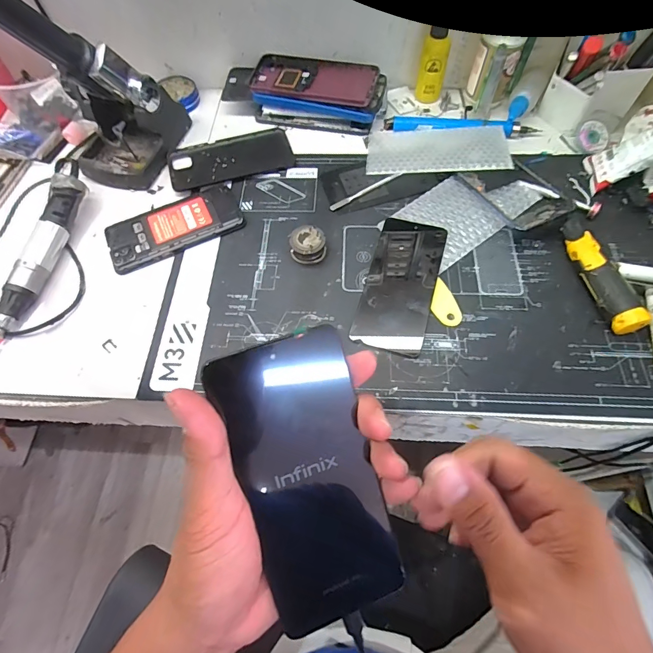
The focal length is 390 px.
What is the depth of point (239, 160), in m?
0.52
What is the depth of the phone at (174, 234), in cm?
46.8
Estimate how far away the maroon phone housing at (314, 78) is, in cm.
53.6
